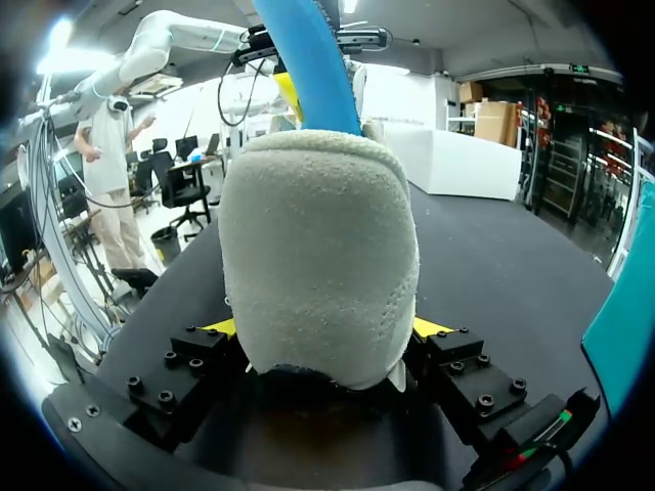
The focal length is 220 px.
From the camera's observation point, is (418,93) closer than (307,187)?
No

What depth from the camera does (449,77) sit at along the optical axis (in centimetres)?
337.2

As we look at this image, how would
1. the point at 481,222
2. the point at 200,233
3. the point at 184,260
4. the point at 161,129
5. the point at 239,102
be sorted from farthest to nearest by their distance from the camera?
the point at 161,129 > the point at 239,102 > the point at 481,222 > the point at 200,233 > the point at 184,260

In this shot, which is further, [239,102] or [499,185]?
[239,102]

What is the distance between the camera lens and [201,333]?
0.073 m

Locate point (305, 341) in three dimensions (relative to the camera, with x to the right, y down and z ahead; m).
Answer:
(-0.007, 0.029, 0.059)

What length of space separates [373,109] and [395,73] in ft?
3.619

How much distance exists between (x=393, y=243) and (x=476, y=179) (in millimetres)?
497

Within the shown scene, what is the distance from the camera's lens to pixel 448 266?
0.196m

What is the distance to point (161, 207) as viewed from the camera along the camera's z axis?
303.8 cm

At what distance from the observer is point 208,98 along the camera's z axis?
3523 millimetres

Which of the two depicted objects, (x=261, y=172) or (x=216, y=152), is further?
(x=216, y=152)

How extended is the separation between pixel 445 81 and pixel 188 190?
216.30 inches

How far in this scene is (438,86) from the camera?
3.556 meters

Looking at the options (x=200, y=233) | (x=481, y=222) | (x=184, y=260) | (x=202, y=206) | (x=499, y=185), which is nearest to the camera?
(x=184, y=260)

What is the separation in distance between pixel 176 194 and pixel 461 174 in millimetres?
2413

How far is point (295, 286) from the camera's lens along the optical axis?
0.057 metres

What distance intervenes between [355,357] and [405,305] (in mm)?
23

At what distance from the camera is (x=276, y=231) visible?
5.4cm

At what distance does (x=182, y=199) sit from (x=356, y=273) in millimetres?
2311

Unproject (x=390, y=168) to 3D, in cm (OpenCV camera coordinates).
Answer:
(1.7, -2.0, 5.5)

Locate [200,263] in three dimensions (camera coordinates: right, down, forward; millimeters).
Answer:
(-142, 24, 208)

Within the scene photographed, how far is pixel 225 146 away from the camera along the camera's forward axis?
78.45 inches
